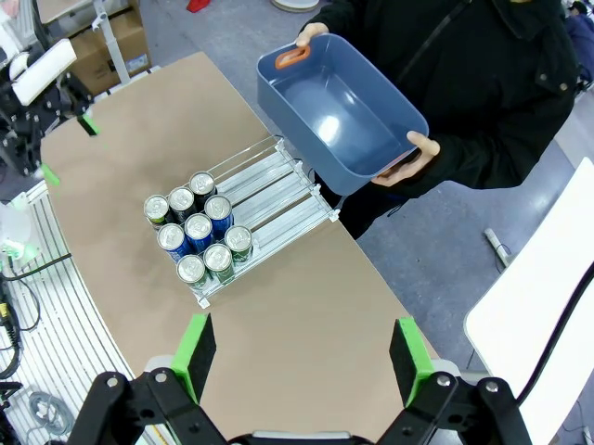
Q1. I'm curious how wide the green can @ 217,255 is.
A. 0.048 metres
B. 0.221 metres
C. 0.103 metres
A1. A

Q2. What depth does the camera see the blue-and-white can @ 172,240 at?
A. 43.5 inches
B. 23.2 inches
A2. B

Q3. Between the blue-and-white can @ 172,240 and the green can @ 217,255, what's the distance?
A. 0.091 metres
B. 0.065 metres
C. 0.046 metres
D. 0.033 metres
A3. A

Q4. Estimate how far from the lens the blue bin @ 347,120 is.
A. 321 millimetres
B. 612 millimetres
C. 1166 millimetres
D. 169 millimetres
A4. B

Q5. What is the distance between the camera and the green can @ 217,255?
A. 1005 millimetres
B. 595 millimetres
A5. B

